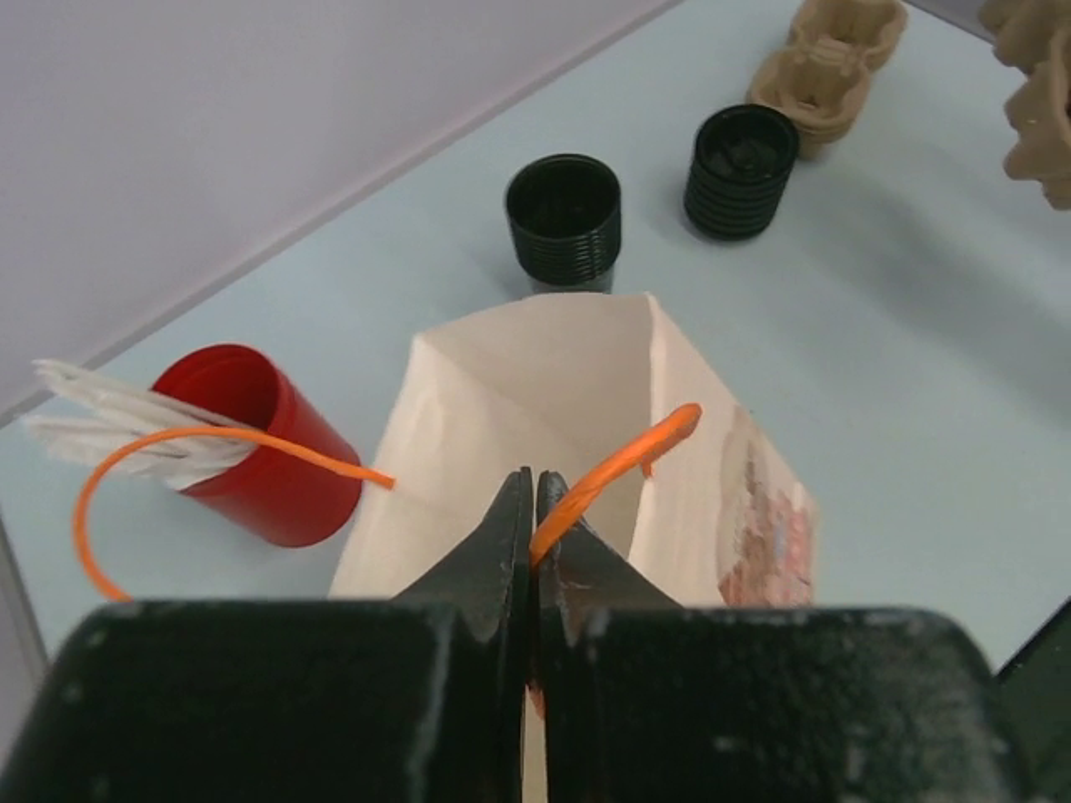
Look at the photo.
- width of the ribbed black cup at <745, 154>?
- 8 centimetres
- how far away is the red cup at <288, 501> from the camera in this shot
- 47 centimetres
